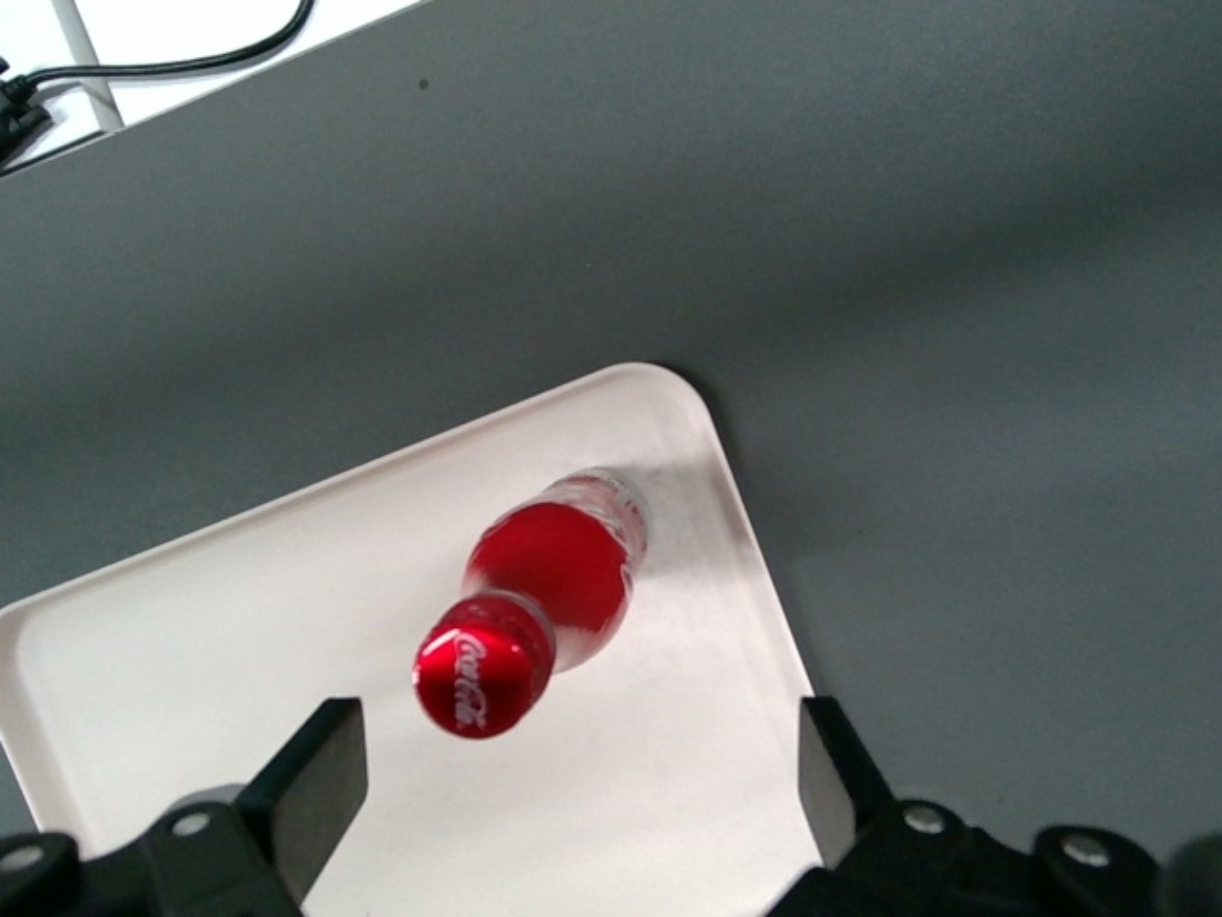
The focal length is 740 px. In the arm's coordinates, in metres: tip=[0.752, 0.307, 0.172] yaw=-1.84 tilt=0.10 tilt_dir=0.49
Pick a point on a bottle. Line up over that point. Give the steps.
Bottle: pixel (550, 572)
Spot straight below the gripper: (602, 633)
Offset right in the image ~ -0.014 m
Offset up in the image ~ 0.020 m
Image right, in the arm's axes = (cos(yaw), sin(yaw)) = (cos(-1.84), sin(-1.84)) = (-0.266, -0.964)
Image up, in the arm's axes = (-sin(yaw), cos(yaw)) = (0.964, -0.266)
Move = offset right * image right + offset up * image up = -0.014 * (-0.266, -0.964) + 0.020 * (0.964, -0.266) = (0.023, 0.008) m
Goal = tip + move = (0.752, 0.307) + (0.023, 0.008) = (0.775, 0.315) m
Distance to move = sqrt(0.023**2 + 0.008**2) = 0.024 m
Lined up before moving (within 0.02 m)? 0.024 >= 0.02, so no
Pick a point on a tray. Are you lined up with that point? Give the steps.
Tray: pixel (230, 650)
Spot straight below the gripper: (602, 633)
Offset right in the image ~ -0.190 m
Offset up in the image ~ -0.043 m
Image right, in the arm's axes = (cos(yaw), sin(yaw)) = (cos(-1.84), sin(-1.84)) = (-0.266, -0.964)
Image up, in the arm's axes = (-sin(yaw), cos(yaw)) = (0.964, -0.266)
Move = offset right * image right + offset up * image up = -0.190 * (-0.266, -0.964) + (-0.043) * (0.964, -0.266) = (0.009, 0.195) m
Goal = tip + move = (0.752, 0.307) + (0.009, 0.195) = (0.761, 0.502) m
Distance to move = sqrt(0.009**2 + 0.195**2) = 0.195 m
Lined up (within 0.02 m)? 0.195 >= 0.02, so no
